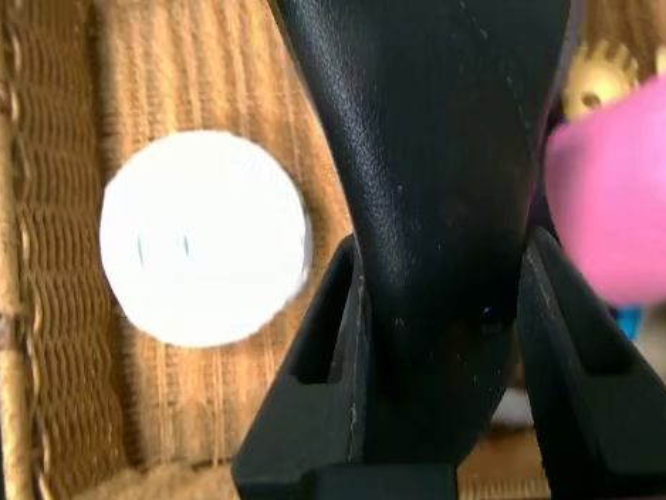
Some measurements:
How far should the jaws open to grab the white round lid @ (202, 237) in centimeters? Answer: I'd say 10cm.
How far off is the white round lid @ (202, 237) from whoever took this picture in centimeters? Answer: That's 23cm.
